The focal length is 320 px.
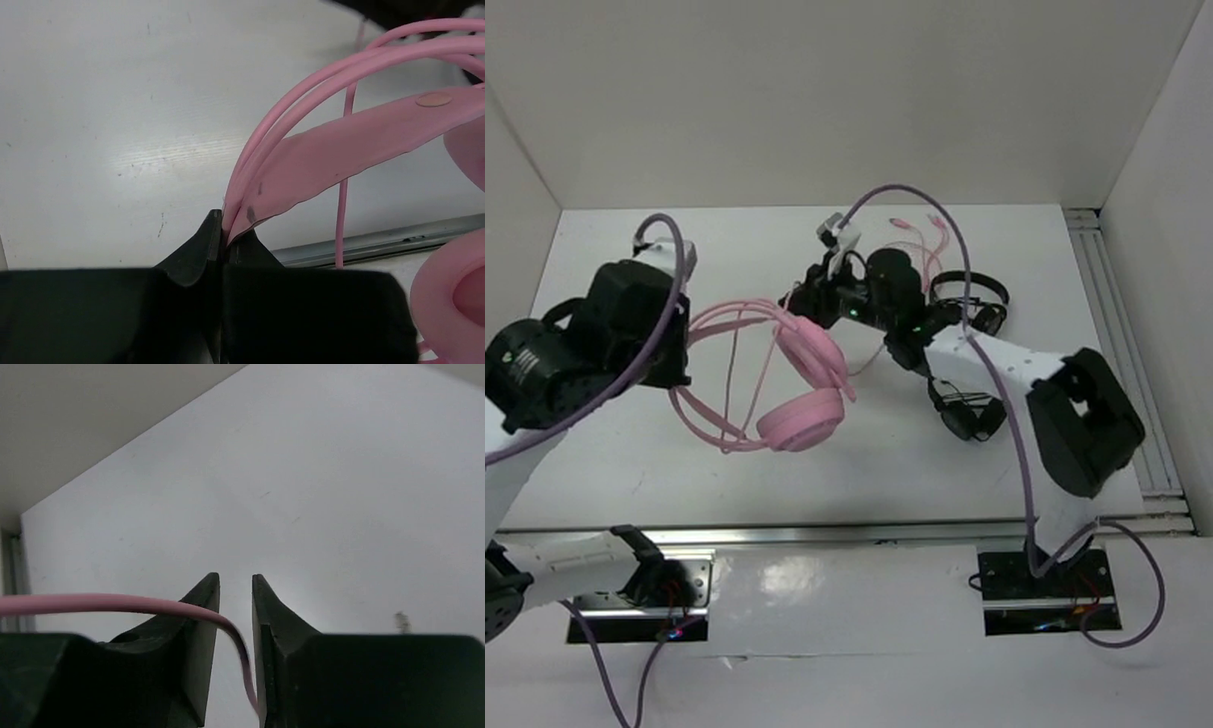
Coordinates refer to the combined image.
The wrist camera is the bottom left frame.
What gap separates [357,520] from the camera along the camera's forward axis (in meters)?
0.375

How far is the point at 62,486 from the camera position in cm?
60.2

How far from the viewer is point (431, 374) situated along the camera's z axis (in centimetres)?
45.5

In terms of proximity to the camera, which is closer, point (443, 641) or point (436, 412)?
point (443, 641)

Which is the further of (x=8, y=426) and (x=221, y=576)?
(x=8, y=426)

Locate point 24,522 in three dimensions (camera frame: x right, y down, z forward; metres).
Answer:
(-0.402, -0.042, 0.582)

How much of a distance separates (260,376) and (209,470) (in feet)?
0.765

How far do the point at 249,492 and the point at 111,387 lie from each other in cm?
31.7

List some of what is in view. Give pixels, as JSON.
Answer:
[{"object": "thin pink cord", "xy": [104, 604]}]

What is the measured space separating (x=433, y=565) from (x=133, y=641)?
33.6 cm

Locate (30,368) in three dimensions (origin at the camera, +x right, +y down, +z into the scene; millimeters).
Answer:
(-315, -264, 467)

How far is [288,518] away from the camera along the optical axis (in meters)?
0.407

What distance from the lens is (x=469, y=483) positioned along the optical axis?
0.355 meters

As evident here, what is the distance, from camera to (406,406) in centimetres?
43.9

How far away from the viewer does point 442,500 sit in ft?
1.162

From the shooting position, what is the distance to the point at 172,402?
0.601 metres

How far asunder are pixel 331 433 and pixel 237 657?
0.336 meters

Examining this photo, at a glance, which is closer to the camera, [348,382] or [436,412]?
[436,412]
